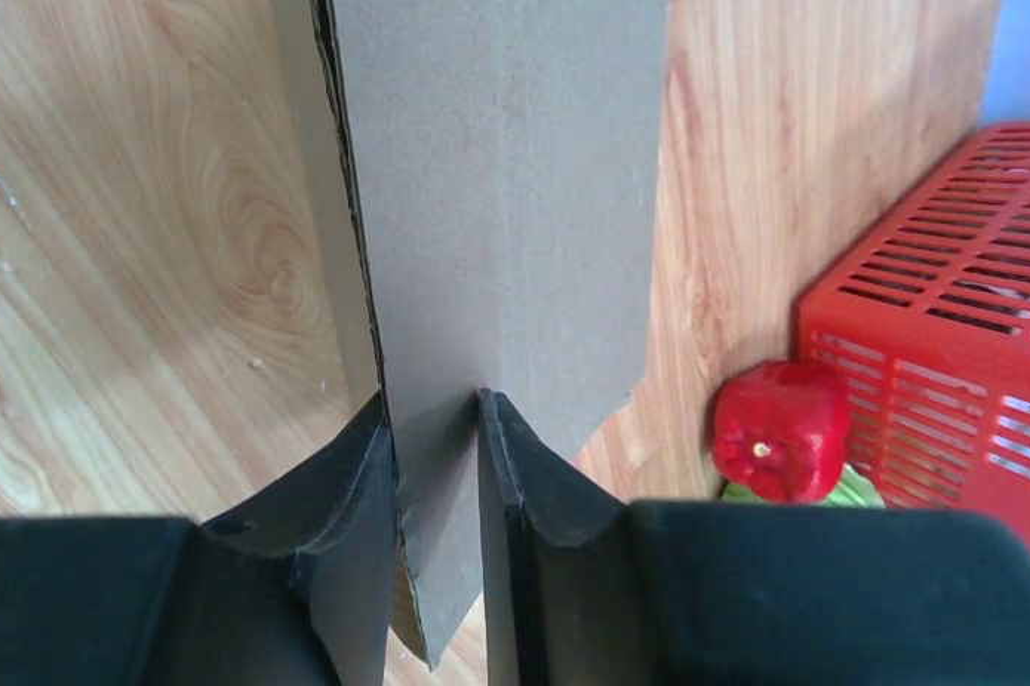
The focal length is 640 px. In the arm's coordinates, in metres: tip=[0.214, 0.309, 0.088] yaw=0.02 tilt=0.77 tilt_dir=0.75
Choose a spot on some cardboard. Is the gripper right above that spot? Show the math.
Cardboard: pixel (476, 82)
Spot straight below the gripper: (411, 403)
Gap right in the picture: about 0.013 m
Gap up in the picture: about 0.070 m
Picture right, in the arm's axes = (cos(yaw), sin(yaw)) = (cos(0.02), sin(0.02)) = (1.000, 0.020)
Picture up, in the arm's axes = (-sin(yaw), cos(yaw)) = (-0.020, 1.000)
Move = gap right * picture right + gap up * picture up = 0.013 * (1.000, 0.020) + 0.070 * (-0.020, 1.000) = (0.012, 0.070) m
New position = tip + move = (0.214, 0.309) + (0.012, 0.070) = (0.226, 0.379) m
Distance to move = sqrt(0.012^2 + 0.070^2) = 0.071 m
Lined up (within 0.02 m)? 0.071 >= 0.02, so no
